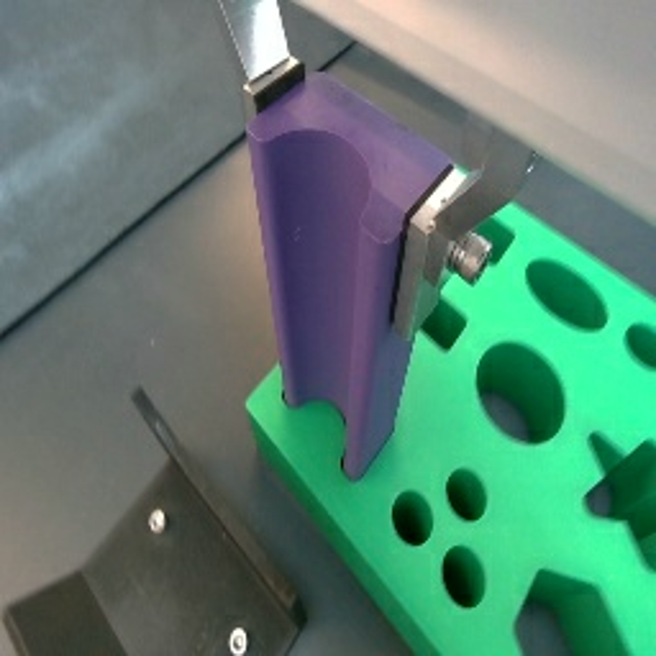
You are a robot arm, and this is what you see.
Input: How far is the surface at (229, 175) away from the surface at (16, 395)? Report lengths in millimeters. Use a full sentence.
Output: A straight line from the surface at (229, 175) to the surface at (16, 395) would be 232 mm long.
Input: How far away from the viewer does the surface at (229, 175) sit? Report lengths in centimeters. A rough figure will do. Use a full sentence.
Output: The distance between the lens and the surface at (229, 175) is 40 cm.
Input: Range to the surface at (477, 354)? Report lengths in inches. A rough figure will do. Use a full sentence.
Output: The distance between the lens and the surface at (477, 354) is 10 in.
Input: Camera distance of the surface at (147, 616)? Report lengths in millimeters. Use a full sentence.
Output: The surface at (147, 616) appears at a camera distance of 228 mm.
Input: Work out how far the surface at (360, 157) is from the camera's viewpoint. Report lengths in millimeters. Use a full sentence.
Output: Relative to the camera, the surface at (360, 157) sits at a depth of 120 mm.
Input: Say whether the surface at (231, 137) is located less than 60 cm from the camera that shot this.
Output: yes
